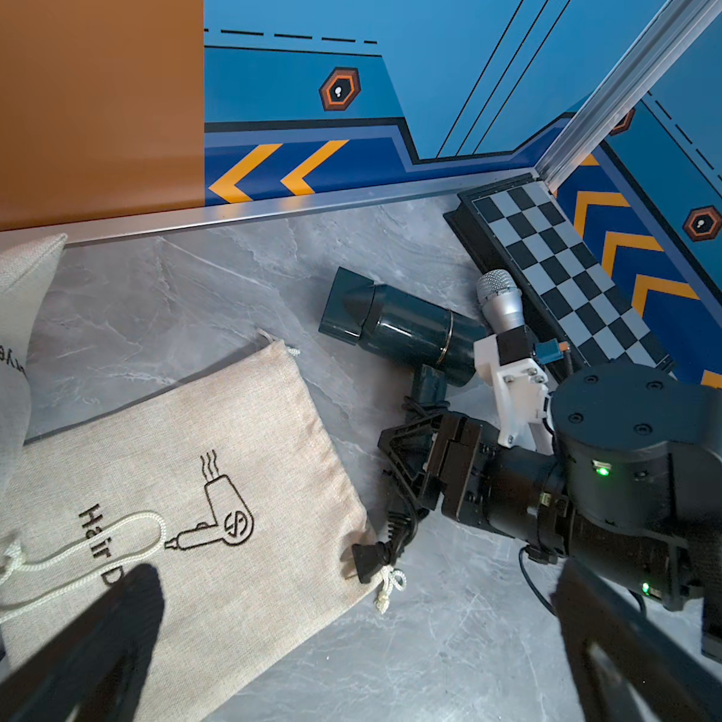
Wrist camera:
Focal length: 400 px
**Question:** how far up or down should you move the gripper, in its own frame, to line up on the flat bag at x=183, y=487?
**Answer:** down 13.9 cm

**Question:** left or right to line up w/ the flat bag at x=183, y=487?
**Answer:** left

